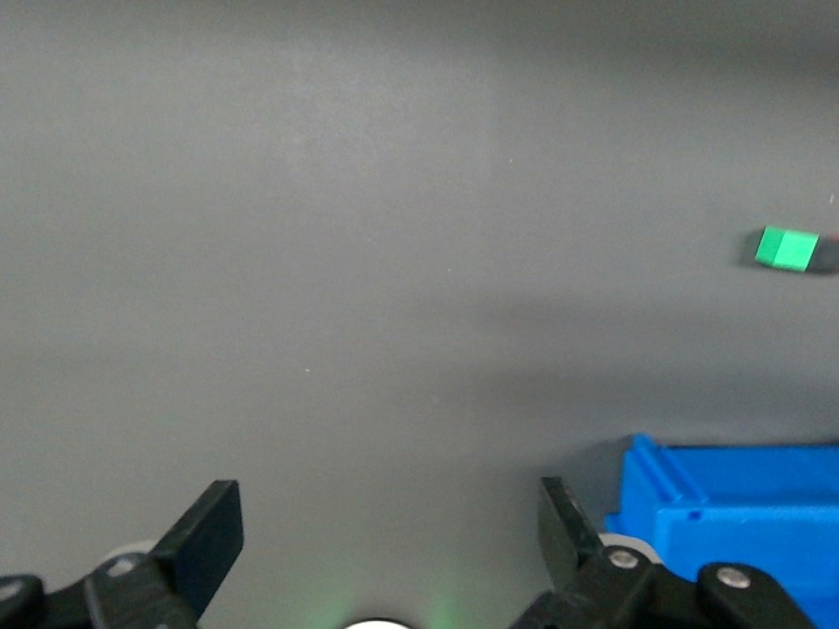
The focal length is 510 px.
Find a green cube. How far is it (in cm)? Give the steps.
Pixel: (788, 249)
Endpoints: (783, 268), (789, 230)
Apparent size = √((789 - 783)² + (268 - 230)²) = 38 px
Actual size ≈ 3.9 cm
Depth = focal length × actual size / apparent size = 510 × 3.9 / 38 = 52.3 cm
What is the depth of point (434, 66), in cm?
52.2
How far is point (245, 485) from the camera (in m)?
0.67
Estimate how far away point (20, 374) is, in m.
0.64
